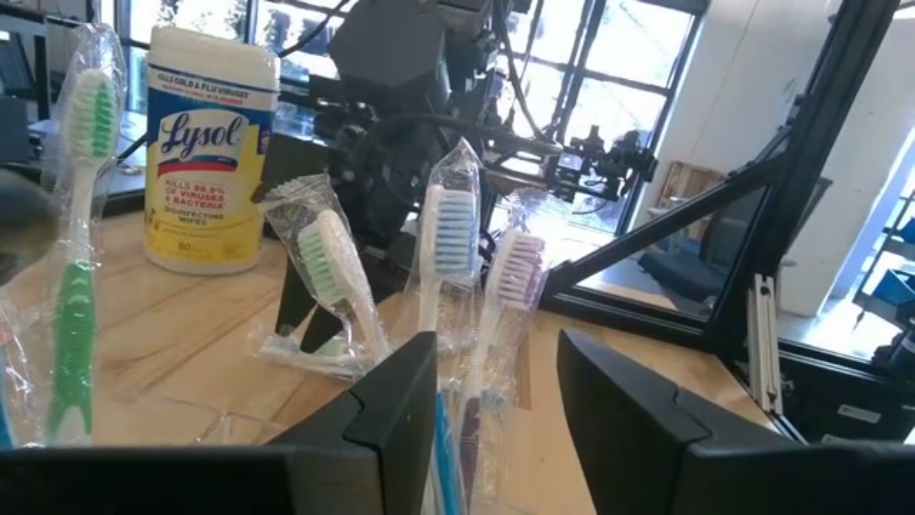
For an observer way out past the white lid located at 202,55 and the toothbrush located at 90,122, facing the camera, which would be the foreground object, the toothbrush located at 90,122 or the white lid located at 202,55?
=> The white lid
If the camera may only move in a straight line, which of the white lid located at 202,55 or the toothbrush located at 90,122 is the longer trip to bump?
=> The white lid
